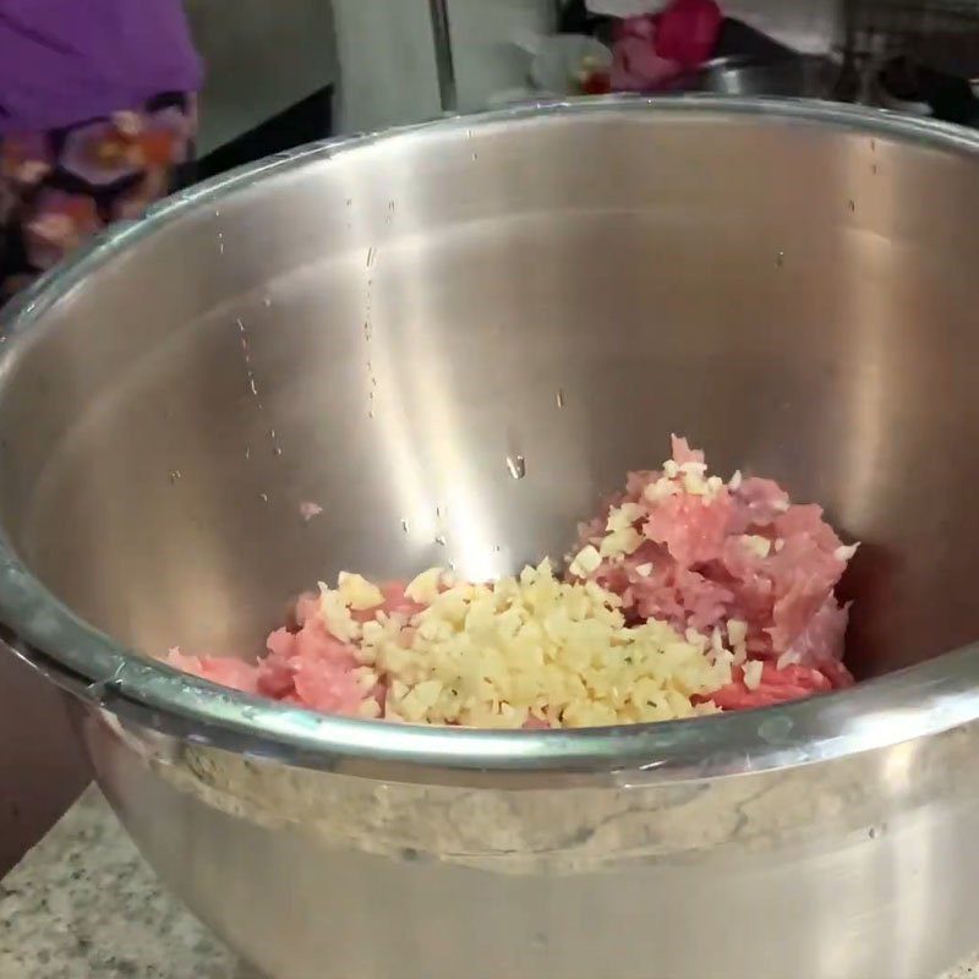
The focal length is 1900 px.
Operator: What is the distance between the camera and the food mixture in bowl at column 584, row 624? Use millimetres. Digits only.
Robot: 502
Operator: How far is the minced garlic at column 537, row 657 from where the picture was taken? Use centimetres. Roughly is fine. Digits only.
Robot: 49
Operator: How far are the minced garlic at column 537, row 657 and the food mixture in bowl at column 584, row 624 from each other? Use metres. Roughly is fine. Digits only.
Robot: 0.02
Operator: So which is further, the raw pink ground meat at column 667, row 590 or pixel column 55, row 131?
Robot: pixel column 55, row 131
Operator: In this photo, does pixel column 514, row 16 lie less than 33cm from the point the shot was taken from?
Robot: No.
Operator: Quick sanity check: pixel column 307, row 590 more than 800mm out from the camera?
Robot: No.
